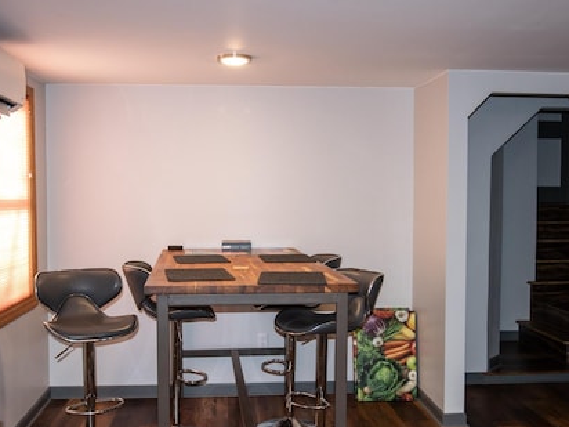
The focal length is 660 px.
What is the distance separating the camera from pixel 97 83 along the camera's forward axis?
4946 millimetres

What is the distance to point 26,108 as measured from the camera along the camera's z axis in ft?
14.9

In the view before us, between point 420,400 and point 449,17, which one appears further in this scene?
point 420,400

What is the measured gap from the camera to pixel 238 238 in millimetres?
5116

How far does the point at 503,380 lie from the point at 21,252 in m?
3.83

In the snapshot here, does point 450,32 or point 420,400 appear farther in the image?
point 420,400

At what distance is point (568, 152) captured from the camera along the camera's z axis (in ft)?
22.5

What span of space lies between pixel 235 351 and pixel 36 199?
1768 mm

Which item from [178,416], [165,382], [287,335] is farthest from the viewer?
[178,416]

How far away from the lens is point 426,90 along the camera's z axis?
193 inches

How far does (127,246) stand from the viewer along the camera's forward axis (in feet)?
16.5

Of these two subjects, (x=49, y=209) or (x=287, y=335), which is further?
(x=49, y=209)

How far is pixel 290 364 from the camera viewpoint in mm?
3957

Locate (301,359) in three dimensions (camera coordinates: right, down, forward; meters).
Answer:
(0.14, 1.15, 5.21)

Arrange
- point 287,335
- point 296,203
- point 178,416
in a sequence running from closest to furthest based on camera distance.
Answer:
point 287,335 → point 178,416 → point 296,203

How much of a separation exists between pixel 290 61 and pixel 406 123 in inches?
56.1

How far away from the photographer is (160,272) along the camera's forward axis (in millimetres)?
3347

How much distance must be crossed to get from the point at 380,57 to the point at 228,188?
5.47ft

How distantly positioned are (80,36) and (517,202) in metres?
4.61

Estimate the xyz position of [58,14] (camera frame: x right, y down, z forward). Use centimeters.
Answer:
(-103, -91, 307)

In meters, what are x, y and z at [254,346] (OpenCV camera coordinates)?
(-0.23, 1.03, 5.11)

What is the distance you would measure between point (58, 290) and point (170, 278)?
114 centimetres

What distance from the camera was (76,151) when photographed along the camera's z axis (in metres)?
4.99
